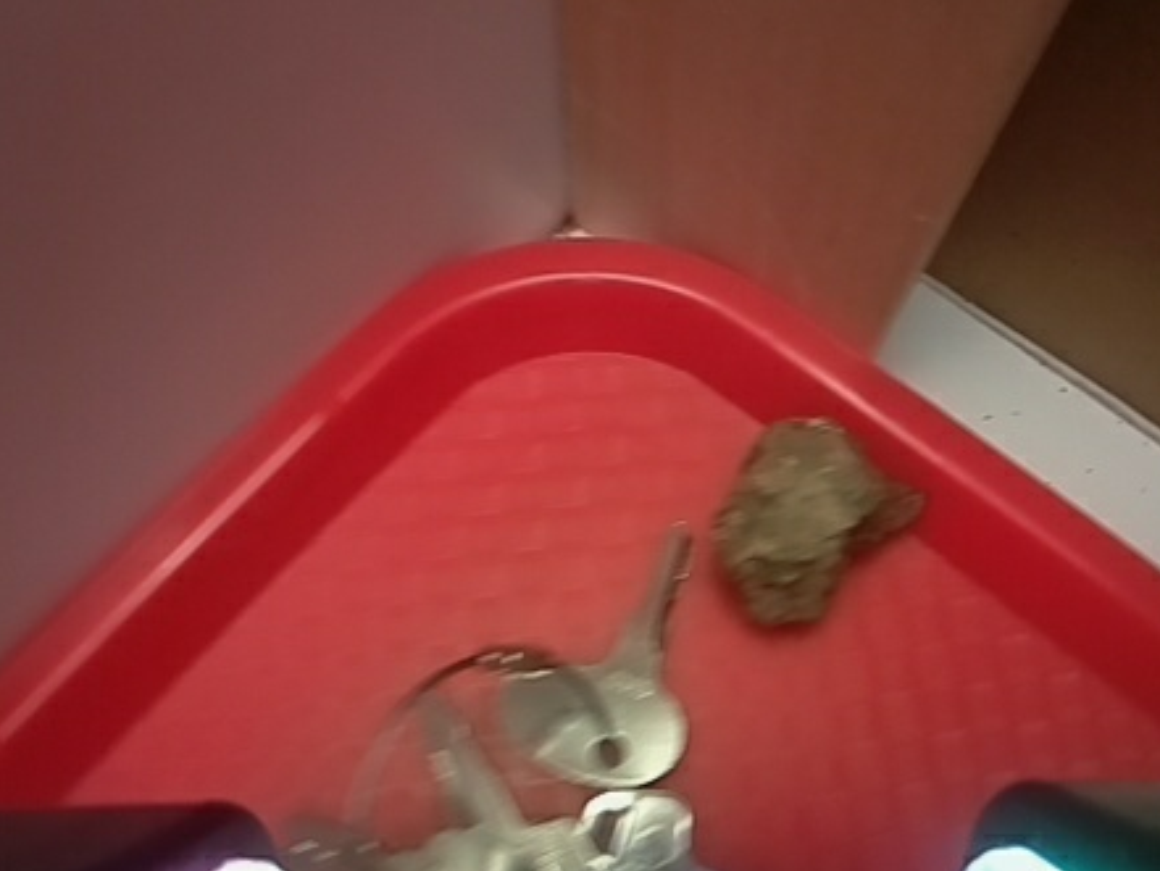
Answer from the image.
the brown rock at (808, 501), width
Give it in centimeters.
3
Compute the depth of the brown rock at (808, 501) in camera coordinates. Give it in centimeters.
14
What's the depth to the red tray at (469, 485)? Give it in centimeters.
18
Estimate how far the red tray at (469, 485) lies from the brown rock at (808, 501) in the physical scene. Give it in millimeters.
71
